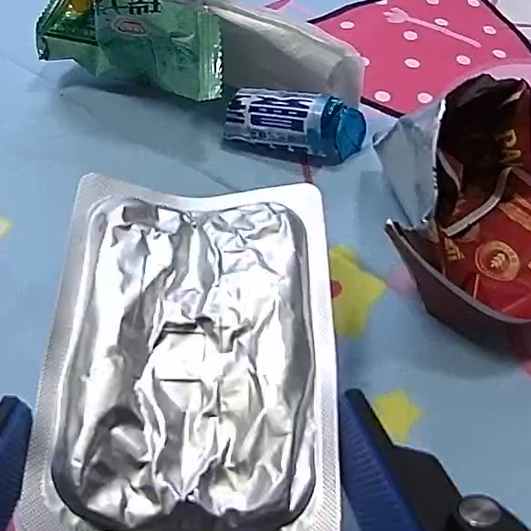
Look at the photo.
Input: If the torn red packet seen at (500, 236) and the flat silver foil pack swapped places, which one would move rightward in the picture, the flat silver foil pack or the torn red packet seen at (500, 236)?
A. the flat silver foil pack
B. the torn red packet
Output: A.
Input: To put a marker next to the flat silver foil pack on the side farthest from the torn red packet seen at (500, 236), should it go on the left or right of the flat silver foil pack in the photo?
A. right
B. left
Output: B.
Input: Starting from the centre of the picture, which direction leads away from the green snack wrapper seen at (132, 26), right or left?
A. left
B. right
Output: B.
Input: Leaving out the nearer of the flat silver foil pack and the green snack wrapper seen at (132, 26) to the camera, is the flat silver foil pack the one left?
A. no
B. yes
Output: A.
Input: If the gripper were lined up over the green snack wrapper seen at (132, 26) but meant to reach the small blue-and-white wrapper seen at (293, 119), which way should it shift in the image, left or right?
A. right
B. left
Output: A.
